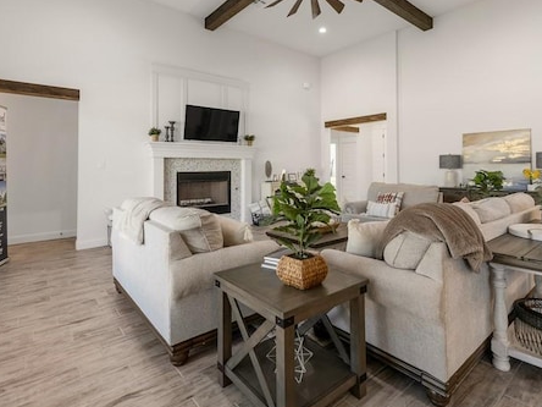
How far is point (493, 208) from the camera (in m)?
2.544
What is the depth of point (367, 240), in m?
2.137
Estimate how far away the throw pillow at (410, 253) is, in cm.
184.8
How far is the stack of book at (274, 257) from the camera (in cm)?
199.3
